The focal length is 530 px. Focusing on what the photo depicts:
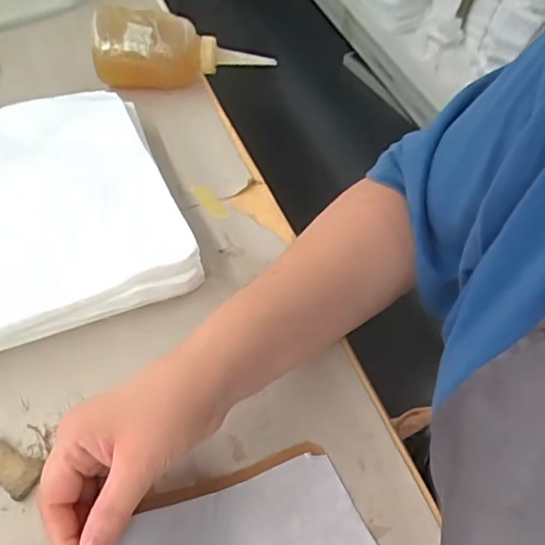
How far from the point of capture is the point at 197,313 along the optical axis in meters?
0.426

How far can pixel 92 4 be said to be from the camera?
0.714 m

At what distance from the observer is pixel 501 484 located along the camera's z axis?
0.725 ft

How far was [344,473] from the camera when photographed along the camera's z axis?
33.4 centimetres

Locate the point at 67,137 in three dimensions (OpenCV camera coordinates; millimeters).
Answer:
(-179, -105, 491)

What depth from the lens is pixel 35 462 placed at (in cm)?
32.8

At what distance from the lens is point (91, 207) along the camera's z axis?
0.459 m

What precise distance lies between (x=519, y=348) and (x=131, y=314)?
282 mm

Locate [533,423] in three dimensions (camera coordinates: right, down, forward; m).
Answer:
(0.112, 0.068, 0.224)

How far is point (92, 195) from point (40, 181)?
0.046 metres

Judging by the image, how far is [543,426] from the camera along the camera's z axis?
22.0 centimetres

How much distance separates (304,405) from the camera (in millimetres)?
373

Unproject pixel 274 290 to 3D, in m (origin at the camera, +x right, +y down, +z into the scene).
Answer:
(0.001, 0.016, 0.333)

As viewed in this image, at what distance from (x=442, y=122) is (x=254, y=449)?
0.239 meters

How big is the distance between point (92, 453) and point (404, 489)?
0.202 m

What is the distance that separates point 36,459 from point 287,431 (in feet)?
0.574

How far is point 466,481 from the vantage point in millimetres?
237
